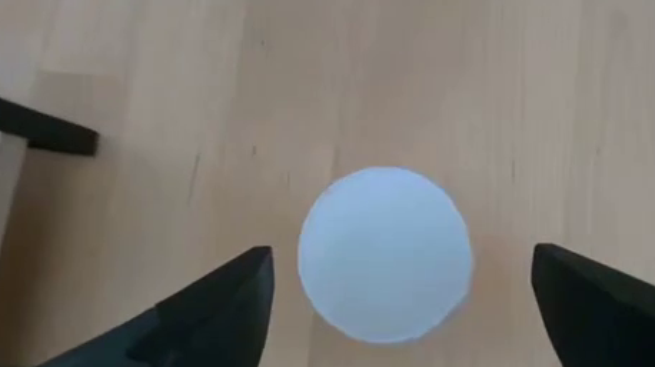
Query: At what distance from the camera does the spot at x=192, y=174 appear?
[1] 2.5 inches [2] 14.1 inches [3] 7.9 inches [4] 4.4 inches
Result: [3]
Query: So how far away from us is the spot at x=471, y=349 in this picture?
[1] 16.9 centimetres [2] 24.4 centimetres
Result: [1]
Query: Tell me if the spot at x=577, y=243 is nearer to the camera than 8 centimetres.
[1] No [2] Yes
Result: [1]
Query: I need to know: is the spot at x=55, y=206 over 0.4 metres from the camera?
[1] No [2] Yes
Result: [1]
